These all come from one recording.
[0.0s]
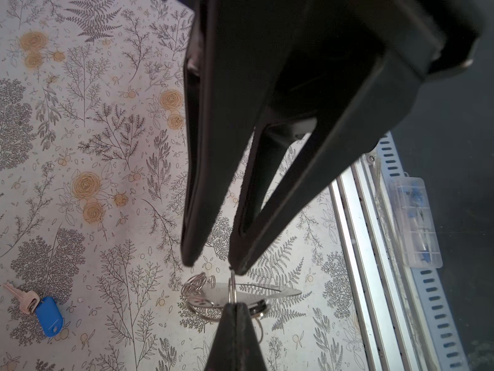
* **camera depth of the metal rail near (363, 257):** 31.2cm
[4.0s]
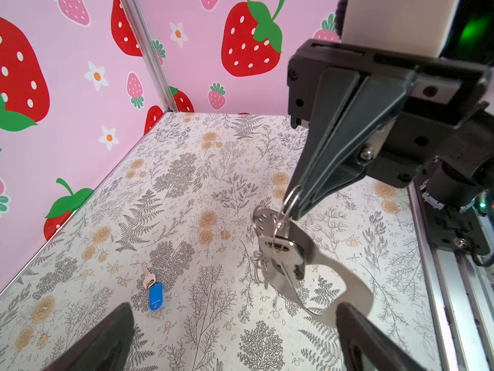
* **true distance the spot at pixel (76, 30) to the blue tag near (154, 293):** 59.7cm
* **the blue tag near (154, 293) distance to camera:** 33.2cm
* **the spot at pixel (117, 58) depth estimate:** 59.7cm
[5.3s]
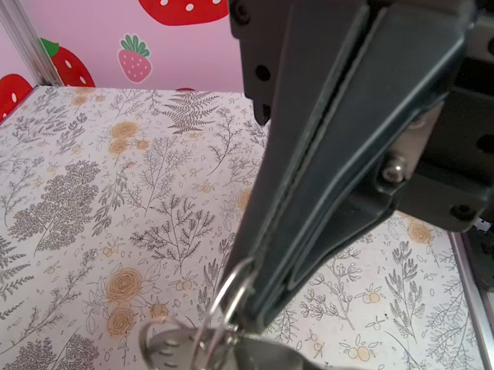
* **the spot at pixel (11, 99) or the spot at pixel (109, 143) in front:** the spot at pixel (109, 143)
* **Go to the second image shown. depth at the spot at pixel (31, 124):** 42.3cm
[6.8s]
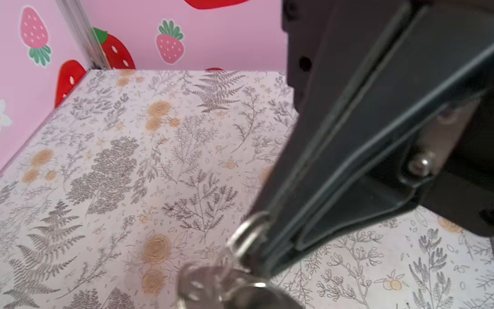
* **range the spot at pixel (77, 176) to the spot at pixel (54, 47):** 32.8cm
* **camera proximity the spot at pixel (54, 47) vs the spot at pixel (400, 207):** the spot at pixel (400, 207)
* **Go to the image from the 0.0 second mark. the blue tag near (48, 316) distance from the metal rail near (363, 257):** 42.1cm
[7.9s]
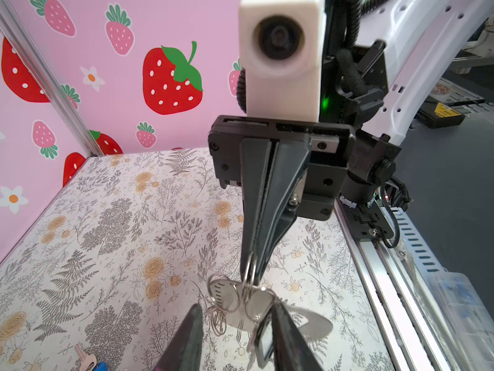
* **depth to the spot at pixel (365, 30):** 24.7cm
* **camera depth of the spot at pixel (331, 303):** 32.5cm
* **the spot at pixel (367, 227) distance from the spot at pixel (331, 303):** 15.8cm
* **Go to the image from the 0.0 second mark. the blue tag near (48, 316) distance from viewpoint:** 23.1cm
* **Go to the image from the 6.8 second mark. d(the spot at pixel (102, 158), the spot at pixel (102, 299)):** 23.6cm
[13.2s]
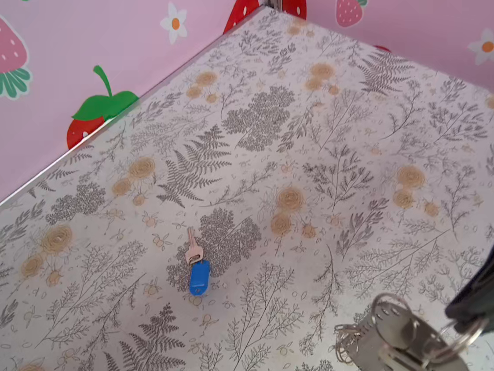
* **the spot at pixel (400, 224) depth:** 37.6cm
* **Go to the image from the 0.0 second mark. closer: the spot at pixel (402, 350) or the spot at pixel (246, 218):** the spot at pixel (246, 218)
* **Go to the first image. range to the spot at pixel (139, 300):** 25.7cm
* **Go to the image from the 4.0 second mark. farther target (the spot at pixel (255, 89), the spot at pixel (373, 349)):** the spot at pixel (255, 89)
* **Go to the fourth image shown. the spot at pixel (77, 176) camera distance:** 47.3cm
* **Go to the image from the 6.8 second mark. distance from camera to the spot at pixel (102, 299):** 33.0cm
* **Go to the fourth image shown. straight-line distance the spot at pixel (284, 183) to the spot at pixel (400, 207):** 6.1cm
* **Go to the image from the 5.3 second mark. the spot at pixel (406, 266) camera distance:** 34.9cm
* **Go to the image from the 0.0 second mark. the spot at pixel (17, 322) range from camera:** 23.3cm
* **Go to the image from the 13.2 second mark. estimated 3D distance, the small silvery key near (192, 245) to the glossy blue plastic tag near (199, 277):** 4.8cm
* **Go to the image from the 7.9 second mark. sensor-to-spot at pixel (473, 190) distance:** 45.4cm
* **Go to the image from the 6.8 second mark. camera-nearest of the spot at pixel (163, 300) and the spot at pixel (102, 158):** the spot at pixel (163, 300)
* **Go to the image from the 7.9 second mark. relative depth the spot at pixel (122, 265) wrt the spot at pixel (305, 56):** 28.9cm
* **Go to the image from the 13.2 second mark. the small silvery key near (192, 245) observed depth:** 39.9cm
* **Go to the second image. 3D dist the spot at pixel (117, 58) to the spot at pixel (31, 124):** 29.3cm
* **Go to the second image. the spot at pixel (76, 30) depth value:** 49.1cm
